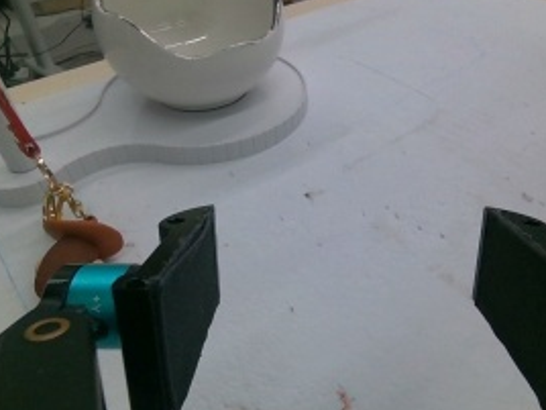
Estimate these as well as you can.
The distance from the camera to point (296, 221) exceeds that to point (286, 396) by 8.1 centimeters.
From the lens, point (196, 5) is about 37.9 centimeters away.
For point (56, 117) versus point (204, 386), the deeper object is point (56, 117).
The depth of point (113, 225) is 27.9 centimeters.
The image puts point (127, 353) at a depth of 7.3 centimeters.
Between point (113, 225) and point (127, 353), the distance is 21.9 centimeters.
